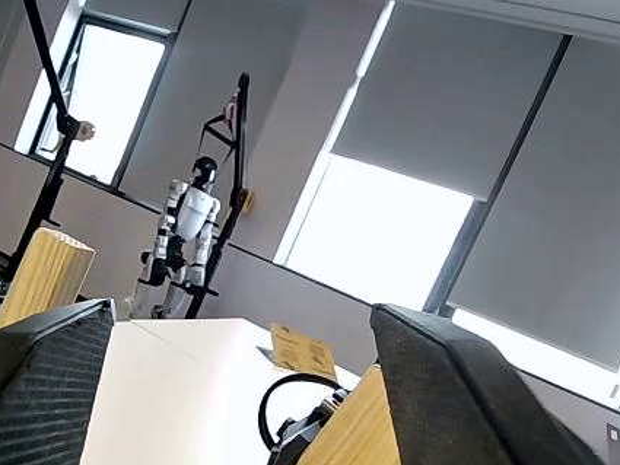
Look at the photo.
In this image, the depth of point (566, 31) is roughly 100.3 inches.
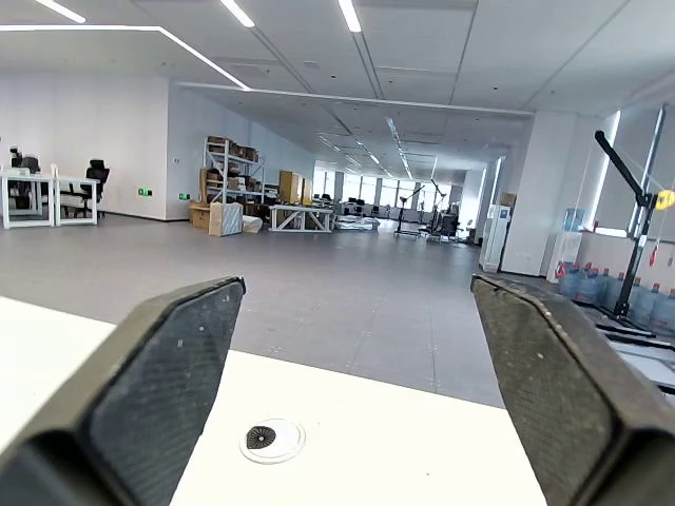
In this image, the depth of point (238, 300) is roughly 3.8 inches.
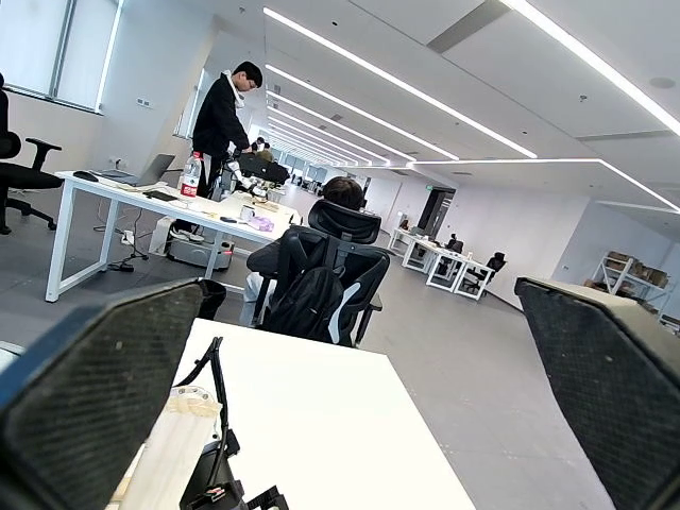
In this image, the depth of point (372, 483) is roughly 21.0 inches.
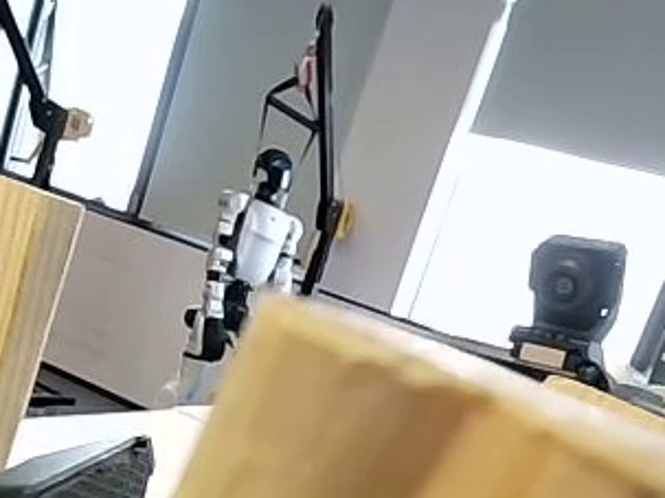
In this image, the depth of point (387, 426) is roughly 1.8 inches.
